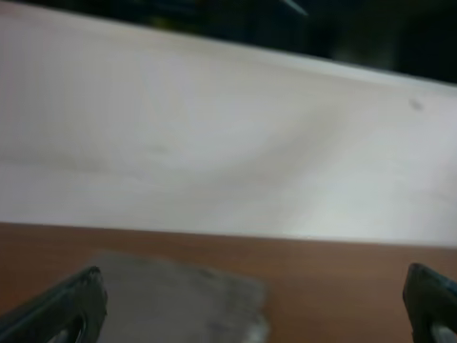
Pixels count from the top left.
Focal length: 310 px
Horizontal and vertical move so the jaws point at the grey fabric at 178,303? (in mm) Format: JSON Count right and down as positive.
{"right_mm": -110, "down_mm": 282}
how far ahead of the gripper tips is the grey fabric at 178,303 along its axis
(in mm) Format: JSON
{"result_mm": 235}
